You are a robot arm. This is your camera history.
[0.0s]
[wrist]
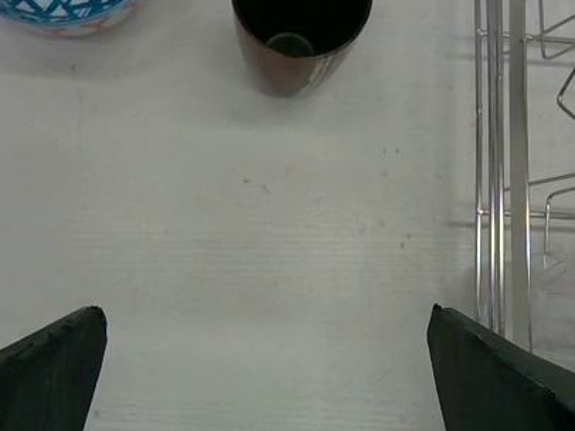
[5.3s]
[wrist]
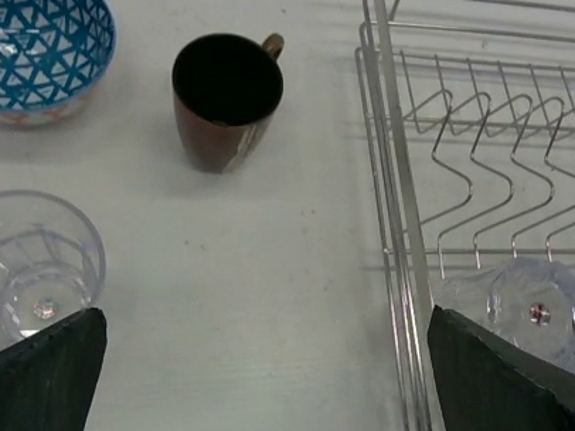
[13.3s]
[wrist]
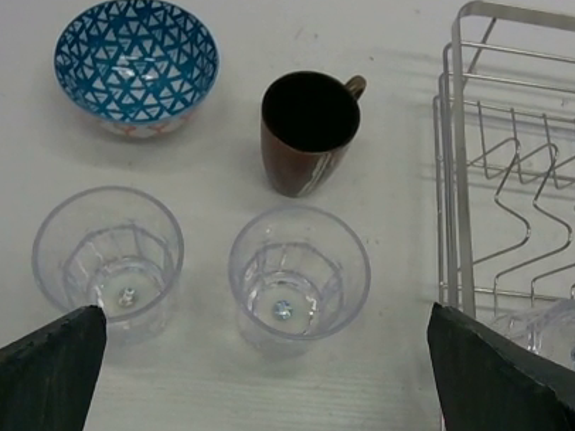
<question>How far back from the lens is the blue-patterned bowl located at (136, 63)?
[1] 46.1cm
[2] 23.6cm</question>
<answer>1</answer>
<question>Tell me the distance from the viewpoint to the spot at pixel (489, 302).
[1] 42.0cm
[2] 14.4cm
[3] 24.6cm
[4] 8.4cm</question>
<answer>1</answer>
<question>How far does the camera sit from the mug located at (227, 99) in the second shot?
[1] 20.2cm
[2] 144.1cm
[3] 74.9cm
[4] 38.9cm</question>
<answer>4</answer>
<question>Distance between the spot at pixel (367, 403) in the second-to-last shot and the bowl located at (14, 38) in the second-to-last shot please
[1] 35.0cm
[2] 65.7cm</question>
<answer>1</answer>
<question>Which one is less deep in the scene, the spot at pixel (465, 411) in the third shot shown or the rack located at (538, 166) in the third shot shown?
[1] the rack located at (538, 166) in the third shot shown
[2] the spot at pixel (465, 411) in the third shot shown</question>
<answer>2</answer>
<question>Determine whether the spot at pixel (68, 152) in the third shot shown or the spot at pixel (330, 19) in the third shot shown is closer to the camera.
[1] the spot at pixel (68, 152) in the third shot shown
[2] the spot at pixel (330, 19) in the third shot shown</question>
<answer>1</answer>
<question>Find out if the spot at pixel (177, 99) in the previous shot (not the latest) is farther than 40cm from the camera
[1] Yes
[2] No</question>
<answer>2</answer>
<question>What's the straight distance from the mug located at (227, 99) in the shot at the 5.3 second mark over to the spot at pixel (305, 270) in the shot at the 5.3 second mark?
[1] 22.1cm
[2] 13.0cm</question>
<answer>2</answer>
